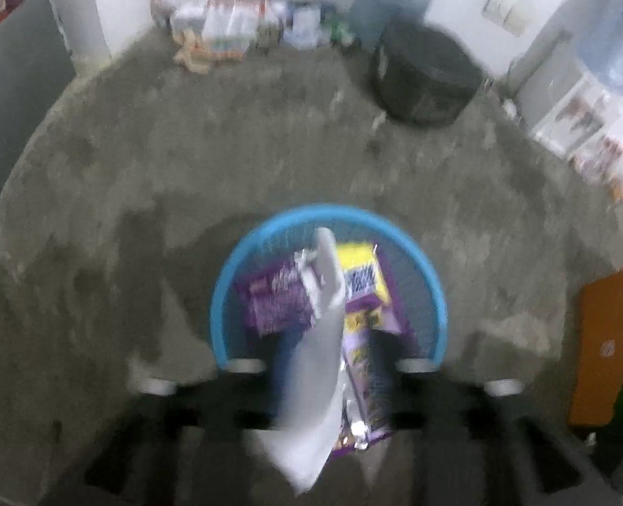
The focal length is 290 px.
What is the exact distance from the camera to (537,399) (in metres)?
0.49

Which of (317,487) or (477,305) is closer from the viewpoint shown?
(317,487)

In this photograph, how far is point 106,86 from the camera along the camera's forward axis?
2.011 ft

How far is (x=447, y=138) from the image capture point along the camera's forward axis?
68.3 centimetres

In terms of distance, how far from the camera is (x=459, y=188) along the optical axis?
2.073ft

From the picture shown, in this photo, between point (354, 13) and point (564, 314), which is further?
point (354, 13)

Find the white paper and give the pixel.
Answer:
(315,366)

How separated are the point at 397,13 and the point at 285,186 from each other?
2.171 ft

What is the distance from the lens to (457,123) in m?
0.71

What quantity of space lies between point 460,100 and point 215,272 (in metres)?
0.66

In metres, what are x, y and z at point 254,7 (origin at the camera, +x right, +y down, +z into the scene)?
(-0.185, -0.718, 0.622)

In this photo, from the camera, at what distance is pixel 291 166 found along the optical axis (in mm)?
587

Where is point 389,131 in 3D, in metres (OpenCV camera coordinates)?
(0.189, -0.298, 0.656)

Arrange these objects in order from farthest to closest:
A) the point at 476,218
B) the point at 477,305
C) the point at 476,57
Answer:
the point at 476,57, the point at 476,218, the point at 477,305

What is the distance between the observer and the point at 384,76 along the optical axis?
1.995 ft

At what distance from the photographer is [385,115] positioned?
0.67 m

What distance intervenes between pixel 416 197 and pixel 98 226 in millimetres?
694

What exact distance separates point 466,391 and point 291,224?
269 mm
